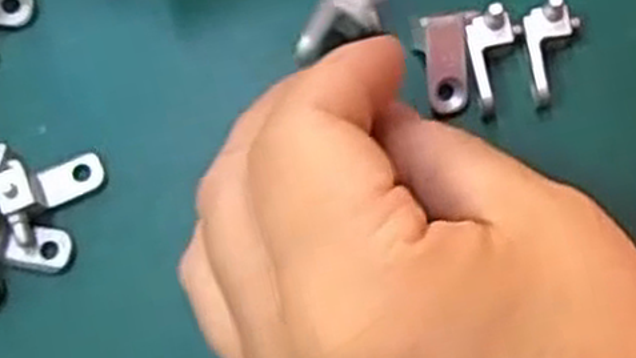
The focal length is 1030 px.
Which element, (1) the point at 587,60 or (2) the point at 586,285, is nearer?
(2) the point at 586,285

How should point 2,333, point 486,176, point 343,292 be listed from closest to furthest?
point 343,292
point 486,176
point 2,333

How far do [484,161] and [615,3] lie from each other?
7.9 cm

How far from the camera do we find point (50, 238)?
243mm

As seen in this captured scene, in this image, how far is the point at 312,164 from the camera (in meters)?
0.172

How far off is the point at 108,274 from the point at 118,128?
0.035 meters

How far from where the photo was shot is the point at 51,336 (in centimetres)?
23.9

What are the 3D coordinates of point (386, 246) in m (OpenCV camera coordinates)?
(0.011, 0.011, 0.162)

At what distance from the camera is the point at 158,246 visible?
245mm

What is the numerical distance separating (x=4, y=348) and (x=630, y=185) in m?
0.148

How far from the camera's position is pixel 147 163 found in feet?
0.819

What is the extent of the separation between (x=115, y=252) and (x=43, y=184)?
0.077 feet

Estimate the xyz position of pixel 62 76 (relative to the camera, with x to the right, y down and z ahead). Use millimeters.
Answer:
(-62, -25, 256)

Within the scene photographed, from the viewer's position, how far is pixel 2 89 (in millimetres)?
254

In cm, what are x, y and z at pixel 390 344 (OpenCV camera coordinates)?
(1.1, 2.5, 15.6)

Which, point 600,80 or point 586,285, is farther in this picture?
point 600,80

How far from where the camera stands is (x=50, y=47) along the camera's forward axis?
257 millimetres

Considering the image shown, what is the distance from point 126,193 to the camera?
0.811 feet

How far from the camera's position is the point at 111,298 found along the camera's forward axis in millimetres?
241

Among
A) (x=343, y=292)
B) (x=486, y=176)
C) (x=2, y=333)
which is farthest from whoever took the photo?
(x=2, y=333)

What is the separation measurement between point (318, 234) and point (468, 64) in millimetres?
91

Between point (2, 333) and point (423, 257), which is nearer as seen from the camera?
point (423, 257)
